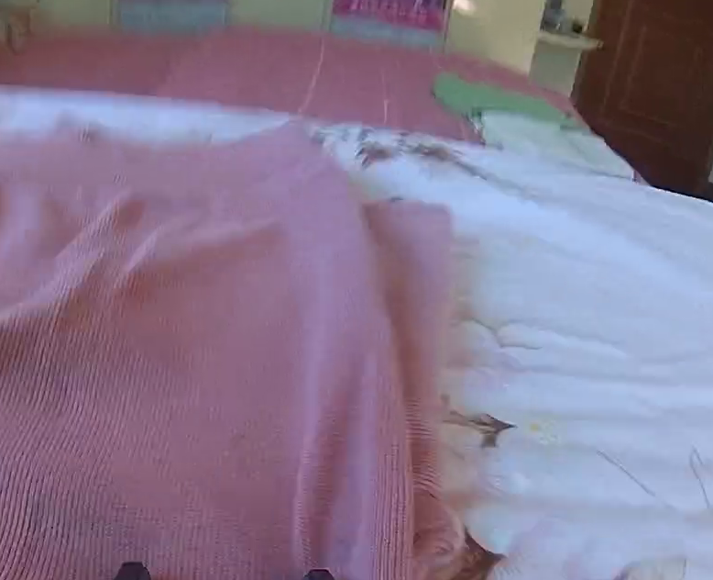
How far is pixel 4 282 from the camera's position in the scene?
191mm

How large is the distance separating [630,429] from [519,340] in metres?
0.054

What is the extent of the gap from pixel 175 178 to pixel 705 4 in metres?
2.961

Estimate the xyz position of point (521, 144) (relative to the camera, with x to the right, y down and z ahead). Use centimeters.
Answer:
(29.6, -26.4, 118.1)

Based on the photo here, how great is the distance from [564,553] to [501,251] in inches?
6.15

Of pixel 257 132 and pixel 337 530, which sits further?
pixel 257 132

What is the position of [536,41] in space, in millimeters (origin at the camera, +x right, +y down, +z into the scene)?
(646, -878, 2233)

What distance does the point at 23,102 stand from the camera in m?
0.375

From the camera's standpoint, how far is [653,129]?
277.1 cm

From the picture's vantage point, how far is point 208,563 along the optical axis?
0.126m

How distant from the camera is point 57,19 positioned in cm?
207.6

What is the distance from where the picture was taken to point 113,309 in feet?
0.581

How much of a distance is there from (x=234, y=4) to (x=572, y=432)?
220.4 centimetres

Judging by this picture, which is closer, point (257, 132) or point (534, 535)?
point (534, 535)

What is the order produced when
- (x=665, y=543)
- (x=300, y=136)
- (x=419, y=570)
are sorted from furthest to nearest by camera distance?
(x=300, y=136), (x=665, y=543), (x=419, y=570)

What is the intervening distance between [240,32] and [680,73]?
1.972 metres

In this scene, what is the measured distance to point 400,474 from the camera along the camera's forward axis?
0.528 feet

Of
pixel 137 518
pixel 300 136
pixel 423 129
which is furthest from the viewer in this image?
pixel 423 129

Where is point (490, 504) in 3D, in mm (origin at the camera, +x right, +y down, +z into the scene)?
(39, 58, 184)

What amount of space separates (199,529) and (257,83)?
125.7cm

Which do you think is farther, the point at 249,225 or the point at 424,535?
the point at 249,225

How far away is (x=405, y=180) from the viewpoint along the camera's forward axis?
34.2 cm

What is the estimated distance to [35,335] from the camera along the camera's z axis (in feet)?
0.530
